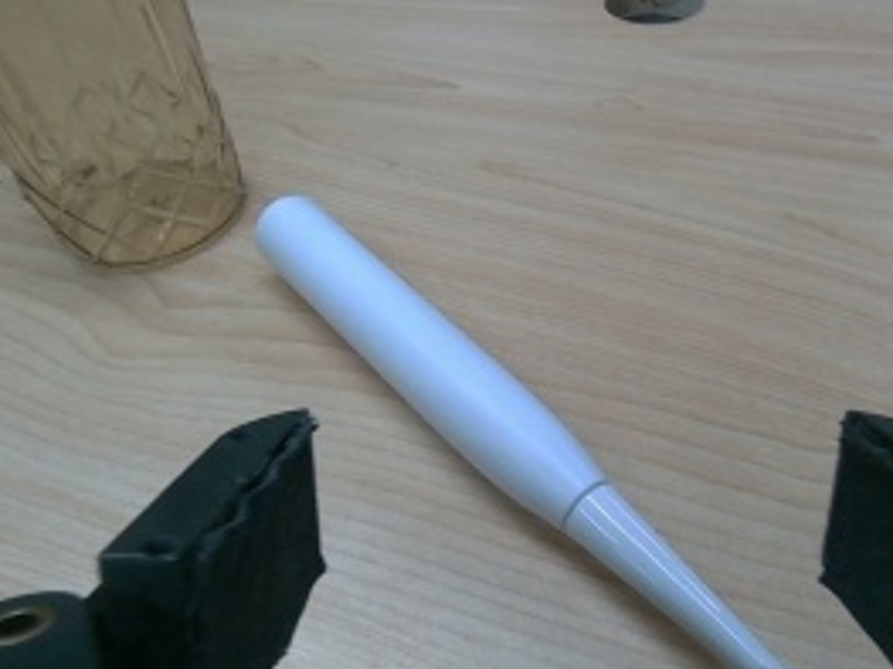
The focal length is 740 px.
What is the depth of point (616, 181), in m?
0.276
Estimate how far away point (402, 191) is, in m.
0.282
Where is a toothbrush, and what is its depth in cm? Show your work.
Pixel: (466, 395)
Endpoints: (553, 524), (601, 472)
Apparent span = √((601 - 553)² + (524 - 472)²) = 71 px
Actual span ≈ 1.7 cm
Depth = focal length × actual span / apparent span = 740 × 1.7 / 71 = 17.7 cm
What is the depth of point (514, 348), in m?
0.227
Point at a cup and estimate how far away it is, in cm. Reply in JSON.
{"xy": [66, 83], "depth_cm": 20.9}
